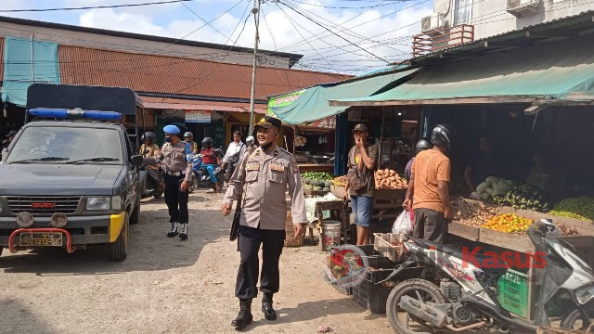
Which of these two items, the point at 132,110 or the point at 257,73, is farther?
the point at 257,73

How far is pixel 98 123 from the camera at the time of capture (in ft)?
22.8

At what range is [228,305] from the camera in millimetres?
4688

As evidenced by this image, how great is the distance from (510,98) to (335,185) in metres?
3.62

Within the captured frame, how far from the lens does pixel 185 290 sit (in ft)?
16.6

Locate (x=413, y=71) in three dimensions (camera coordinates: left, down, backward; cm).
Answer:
(-220, -180, -824)

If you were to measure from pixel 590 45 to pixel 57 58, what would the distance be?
71.4 ft

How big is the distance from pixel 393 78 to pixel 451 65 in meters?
1.38

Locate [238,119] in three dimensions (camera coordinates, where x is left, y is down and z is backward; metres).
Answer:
(2.90, -2.39, -21.80)

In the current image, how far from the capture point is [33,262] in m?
5.78

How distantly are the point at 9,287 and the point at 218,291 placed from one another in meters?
2.31

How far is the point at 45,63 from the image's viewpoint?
20.1m

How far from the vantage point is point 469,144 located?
8500mm

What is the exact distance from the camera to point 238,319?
411 cm

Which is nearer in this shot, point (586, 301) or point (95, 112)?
point (586, 301)

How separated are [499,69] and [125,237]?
5750 millimetres

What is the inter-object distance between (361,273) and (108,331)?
251 cm

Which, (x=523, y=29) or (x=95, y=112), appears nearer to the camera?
(x=523, y=29)

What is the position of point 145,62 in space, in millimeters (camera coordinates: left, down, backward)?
(8284, -5700, -23781)

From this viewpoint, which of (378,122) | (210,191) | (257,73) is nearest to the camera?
(378,122)

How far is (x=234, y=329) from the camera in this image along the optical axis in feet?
13.5

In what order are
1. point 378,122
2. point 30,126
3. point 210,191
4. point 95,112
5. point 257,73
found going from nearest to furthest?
point 30,126 → point 95,112 → point 378,122 → point 210,191 → point 257,73

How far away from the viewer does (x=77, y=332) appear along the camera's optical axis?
389 cm
